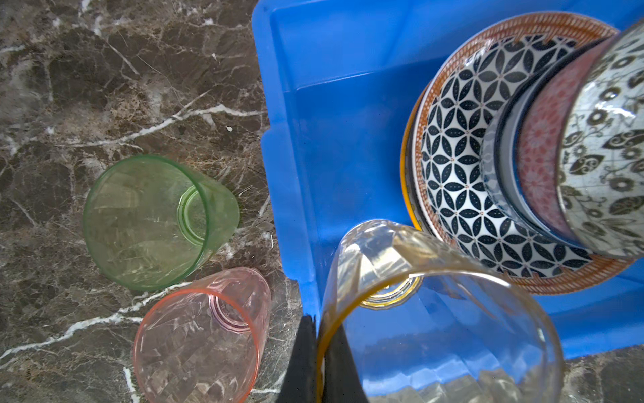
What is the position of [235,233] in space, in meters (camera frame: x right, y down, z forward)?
(-0.088, 0.032, 0.238)

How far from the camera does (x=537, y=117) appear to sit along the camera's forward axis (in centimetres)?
12.4

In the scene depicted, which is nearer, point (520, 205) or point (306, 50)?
point (520, 205)

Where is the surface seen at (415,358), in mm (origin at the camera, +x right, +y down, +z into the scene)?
(58, 88, 136)

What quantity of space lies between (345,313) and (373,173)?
0.566ft

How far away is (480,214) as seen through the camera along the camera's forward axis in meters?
0.204

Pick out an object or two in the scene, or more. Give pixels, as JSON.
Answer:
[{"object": "green cup", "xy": [153, 220]}]

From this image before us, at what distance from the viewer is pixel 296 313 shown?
0.239m

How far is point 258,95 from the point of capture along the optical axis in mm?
236

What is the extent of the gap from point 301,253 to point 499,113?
6.47 inches

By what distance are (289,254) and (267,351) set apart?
15.8 cm

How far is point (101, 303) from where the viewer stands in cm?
24.0

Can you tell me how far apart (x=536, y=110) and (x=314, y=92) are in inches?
6.82

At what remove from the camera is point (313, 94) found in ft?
0.754

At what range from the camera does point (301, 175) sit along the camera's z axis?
0.150 metres

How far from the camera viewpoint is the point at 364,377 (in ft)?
0.405

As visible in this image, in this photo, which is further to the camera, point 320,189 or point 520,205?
point 320,189

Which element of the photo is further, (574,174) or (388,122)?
(388,122)
